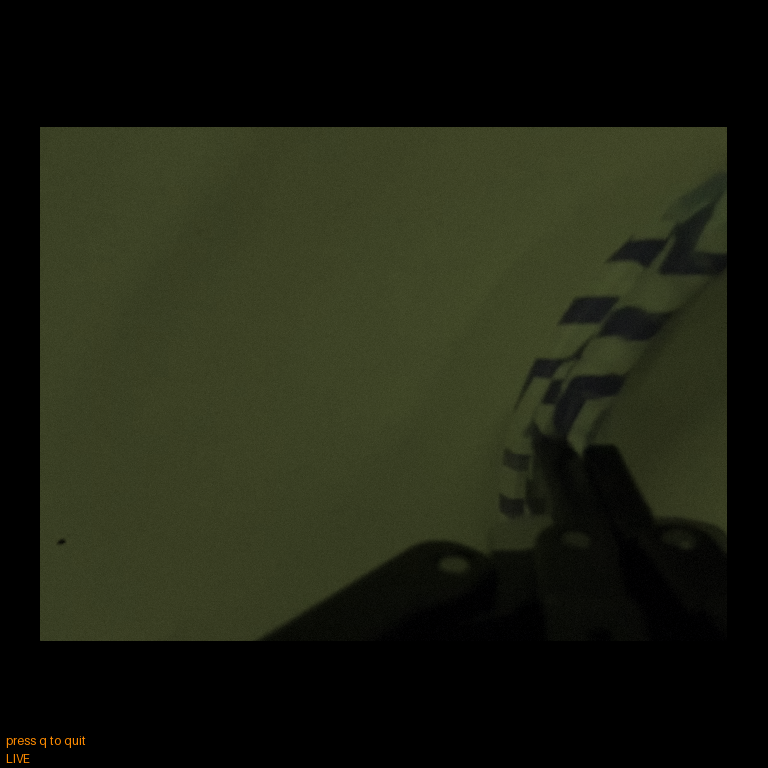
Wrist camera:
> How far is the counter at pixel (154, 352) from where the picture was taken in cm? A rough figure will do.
20
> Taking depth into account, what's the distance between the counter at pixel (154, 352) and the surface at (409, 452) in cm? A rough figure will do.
6
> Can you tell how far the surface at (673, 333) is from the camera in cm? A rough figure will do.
20
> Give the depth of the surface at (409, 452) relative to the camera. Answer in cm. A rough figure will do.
21
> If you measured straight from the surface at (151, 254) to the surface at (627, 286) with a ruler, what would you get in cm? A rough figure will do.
10
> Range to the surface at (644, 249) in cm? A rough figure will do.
17
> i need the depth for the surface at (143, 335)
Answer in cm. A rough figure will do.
19
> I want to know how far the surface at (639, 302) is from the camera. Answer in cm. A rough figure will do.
16
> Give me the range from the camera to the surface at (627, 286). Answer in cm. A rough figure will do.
16
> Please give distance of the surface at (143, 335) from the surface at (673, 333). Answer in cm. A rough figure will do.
12
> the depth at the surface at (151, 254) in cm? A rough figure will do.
19
